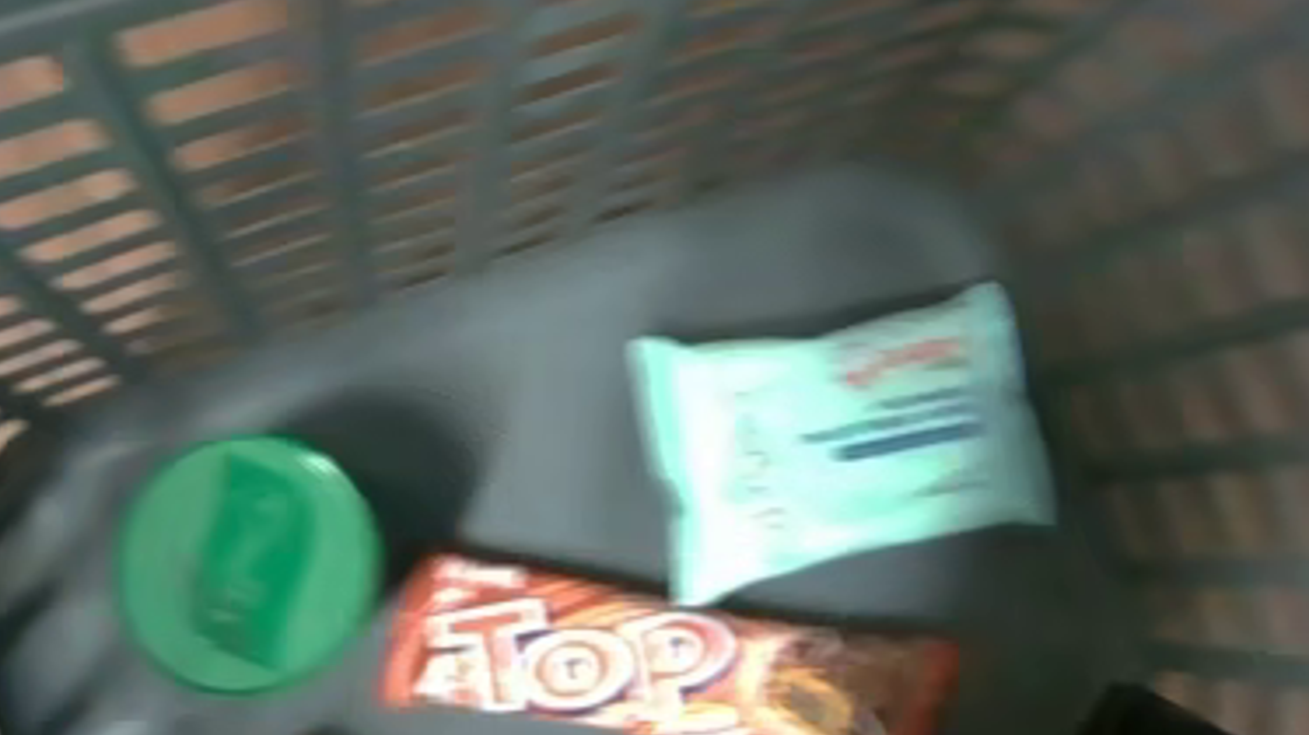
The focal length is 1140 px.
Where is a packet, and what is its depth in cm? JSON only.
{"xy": [841, 442], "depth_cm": 37.0}
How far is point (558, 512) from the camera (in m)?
0.376
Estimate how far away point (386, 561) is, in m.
0.367
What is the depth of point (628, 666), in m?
0.355
